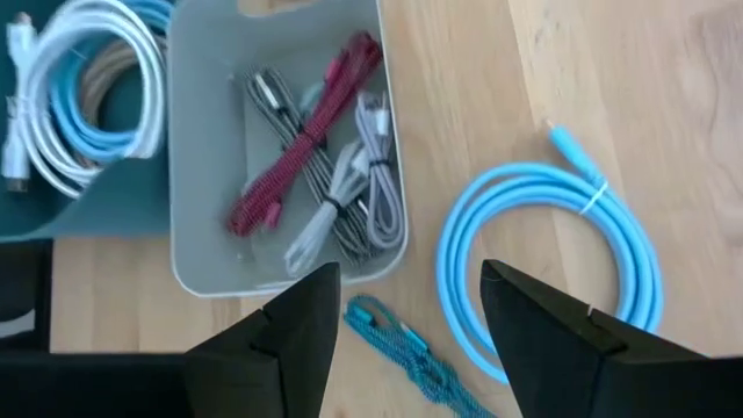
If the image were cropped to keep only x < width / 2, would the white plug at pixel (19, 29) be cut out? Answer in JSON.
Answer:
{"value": "no"}
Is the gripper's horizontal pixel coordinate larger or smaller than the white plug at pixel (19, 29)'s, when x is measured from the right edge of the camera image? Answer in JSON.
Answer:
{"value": "smaller"}
